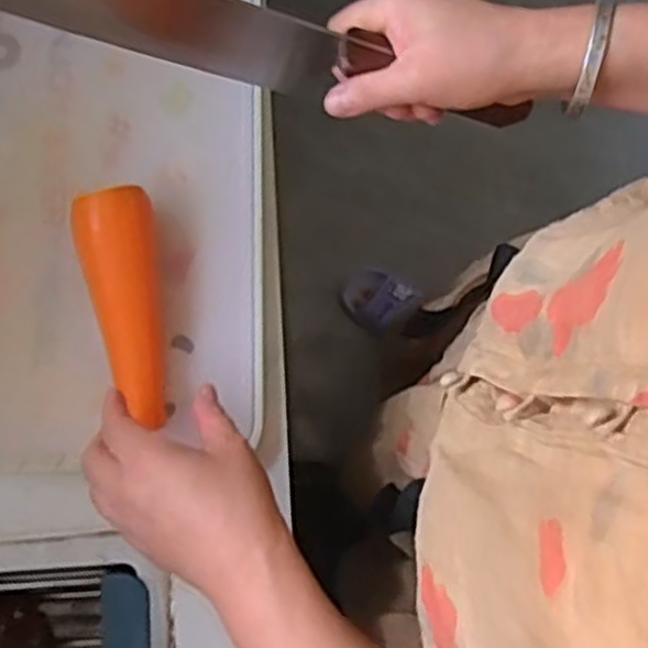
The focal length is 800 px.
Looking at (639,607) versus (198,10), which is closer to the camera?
(639,607)

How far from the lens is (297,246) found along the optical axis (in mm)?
1527

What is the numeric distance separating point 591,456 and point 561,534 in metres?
0.028

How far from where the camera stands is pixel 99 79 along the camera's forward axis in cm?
59.3

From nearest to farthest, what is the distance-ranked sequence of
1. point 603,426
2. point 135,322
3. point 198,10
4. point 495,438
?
1. point 603,426
2. point 495,438
3. point 198,10
4. point 135,322

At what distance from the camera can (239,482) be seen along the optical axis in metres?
0.440

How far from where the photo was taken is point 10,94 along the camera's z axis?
0.598 meters

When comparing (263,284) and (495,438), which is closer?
(495,438)

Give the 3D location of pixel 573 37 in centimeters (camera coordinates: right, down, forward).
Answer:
(12.2, -13.9, 37.7)

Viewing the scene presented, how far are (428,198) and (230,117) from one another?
2.973 ft

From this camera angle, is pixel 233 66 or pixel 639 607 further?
pixel 233 66

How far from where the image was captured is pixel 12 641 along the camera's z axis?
2.032 ft

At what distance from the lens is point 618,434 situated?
263 mm

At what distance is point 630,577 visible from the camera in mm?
237

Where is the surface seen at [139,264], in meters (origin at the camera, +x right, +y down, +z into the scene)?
(-0.128, -0.042, 0.548)

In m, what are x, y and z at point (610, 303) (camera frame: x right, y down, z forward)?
(0.108, -0.009, 0.304)

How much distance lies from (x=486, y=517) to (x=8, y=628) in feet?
1.491

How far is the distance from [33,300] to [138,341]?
10.0 centimetres

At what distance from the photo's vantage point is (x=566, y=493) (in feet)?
0.899

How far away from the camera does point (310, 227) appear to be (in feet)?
4.936

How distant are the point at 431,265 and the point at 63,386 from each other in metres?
1.050

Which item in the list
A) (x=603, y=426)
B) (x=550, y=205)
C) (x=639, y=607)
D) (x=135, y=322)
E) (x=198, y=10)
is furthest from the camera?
(x=550, y=205)

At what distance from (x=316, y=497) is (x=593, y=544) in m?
1.090
